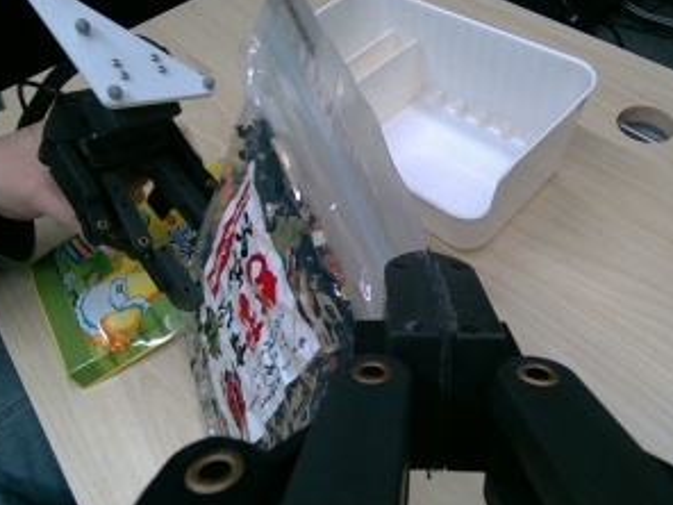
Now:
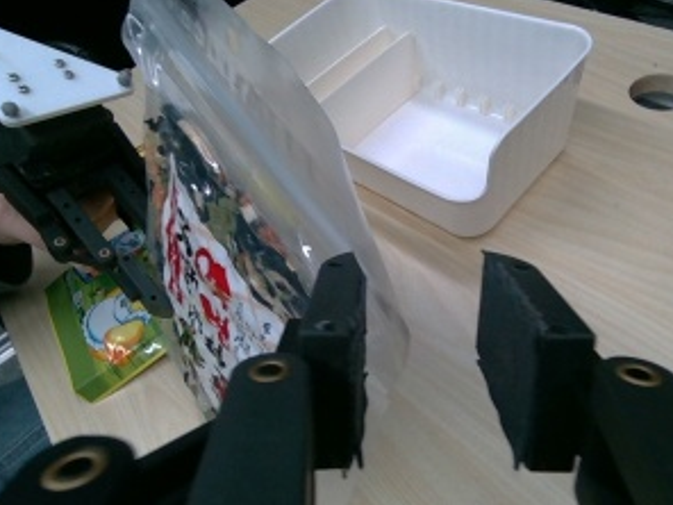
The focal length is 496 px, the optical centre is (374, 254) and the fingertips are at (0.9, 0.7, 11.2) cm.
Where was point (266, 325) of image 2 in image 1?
[302, 340]
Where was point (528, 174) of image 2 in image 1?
[525, 193]
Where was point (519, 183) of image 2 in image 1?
[517, 202]
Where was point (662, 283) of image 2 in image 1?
[637, 307]
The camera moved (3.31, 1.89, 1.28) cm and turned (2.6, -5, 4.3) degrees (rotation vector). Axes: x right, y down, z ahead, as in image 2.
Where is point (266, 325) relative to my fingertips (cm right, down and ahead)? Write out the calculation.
Same point in image 1: (302, 340)
Lens distortion: small
Without the rotation = (302, 340) rotated by (-2.6, 5, -4.3) degrees = (353, 366)
Parallax in x = 353 - 266 = 87 px
Pixels from centre = 353 - 374 = -21 px
Depth = (focal length * move right - pixels from centre * move ahead) / parallax = (496 * 3.31 - (-21) * 1.28) / 87 = (1641.76 - (-26.88)) / 87 = 1668.64 / 87 = 19.2 cm
Right of the camera = (x - centre x) * depth / focal length = (266 - 374) * 19.2 / 496 = -4.2 cm
Down from the camera = (y - centre y) * depth / focal length = (325 - 254) * 19.2 / 496 = 2.7 cm
From the fingertips = (right, down, depth) - fingertips = (-4.2, 2.7, 19.2) - (0.9, 0.7, 11.2) = (-5.1, 2.0, 8.0) cm
Is that point where the fingertips would close? no
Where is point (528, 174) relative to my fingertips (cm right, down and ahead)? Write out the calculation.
Same point in image 1: (525, 193)
Lens distortion: small
Without the rotation = (525, 193) rotated by (-2.6, 5, -4.3) degrees = (568, 201)
Parallax in x = 568 - 528 = 40 px
Pixels from centre = 568 - 374 = 194 px
Depth = (focal length * move right - pixels from centre * move ahead) / parallax = (496 * 3.31 - 194 * 1.28) / 40 = (1641.76 - 248.32) / 40 = 1393.44 / 40 = 34.8 cm
Right of the camera = (x - centre x) * depth / focal length = (528 - 374) * 34.8 / 496 = 10.8 cm
Down from the camera = (y - centre y) * depth / focal length = (174 - 254) * 34.8 / 496 = -5.6 cm
From the fingertips = (right, down, depth) - fingertips = (10.8, -5.6, 34.8) - (0.9, 0.7, 11.2) = (9.9, -6.3, 23.6) cm
Is that point where the fingertips would close? no
